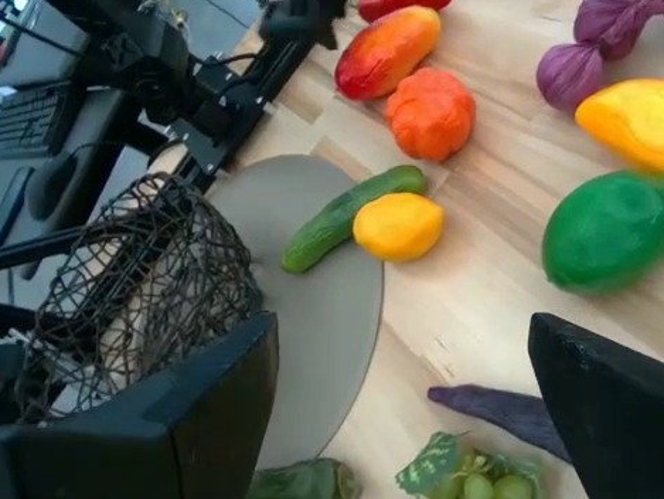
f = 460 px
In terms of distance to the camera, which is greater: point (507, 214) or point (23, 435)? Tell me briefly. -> Point (507, 214) is farther.
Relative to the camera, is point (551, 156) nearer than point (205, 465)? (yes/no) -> no
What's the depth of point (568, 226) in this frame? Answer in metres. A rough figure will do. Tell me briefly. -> 0.26 meters from the camera.
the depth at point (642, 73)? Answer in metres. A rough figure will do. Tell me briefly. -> I'd estimate 0.32 meters.
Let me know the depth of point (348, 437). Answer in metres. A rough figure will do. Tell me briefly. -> That's 0.37 meters.
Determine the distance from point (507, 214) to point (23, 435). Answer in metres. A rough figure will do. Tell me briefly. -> Around 0.36 meters.
